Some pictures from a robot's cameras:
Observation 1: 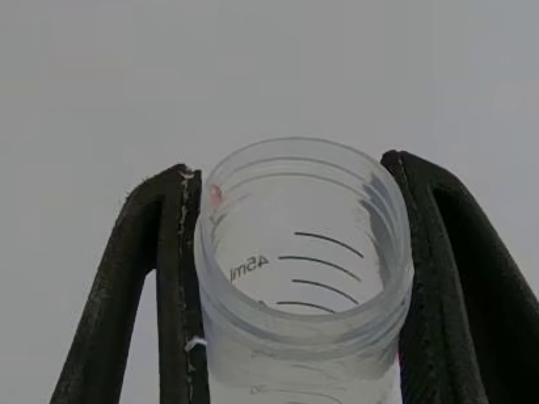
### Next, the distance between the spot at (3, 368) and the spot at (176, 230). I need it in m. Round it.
0.25 m.

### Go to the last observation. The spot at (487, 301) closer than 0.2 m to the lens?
Yes.

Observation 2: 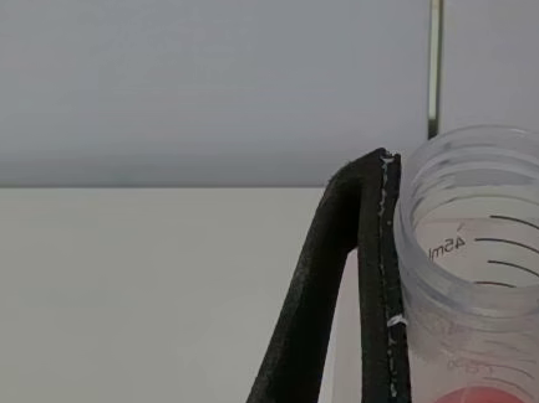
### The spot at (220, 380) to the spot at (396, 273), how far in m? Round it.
0.14 m.

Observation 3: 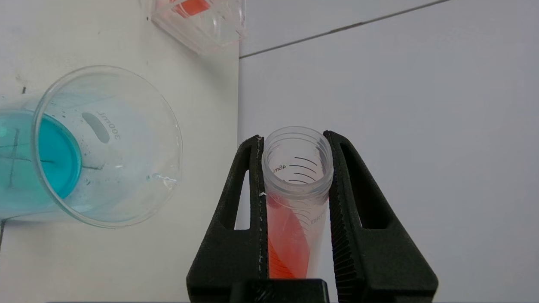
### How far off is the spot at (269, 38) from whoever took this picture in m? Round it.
0.45 m.

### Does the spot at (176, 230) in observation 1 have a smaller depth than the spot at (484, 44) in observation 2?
Yes.

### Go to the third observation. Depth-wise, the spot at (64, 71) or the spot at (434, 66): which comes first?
The spot at (64, 71).

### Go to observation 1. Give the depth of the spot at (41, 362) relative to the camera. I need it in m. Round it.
0.38 m.

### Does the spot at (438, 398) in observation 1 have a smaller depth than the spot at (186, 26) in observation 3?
Yes.

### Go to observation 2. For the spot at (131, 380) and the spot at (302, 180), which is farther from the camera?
The spot at (302, 180).

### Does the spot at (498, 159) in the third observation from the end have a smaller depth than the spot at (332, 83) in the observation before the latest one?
No.

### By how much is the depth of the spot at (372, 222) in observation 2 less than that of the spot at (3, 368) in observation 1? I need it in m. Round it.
0.26 m.

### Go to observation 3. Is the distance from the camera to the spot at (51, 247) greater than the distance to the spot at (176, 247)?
No.

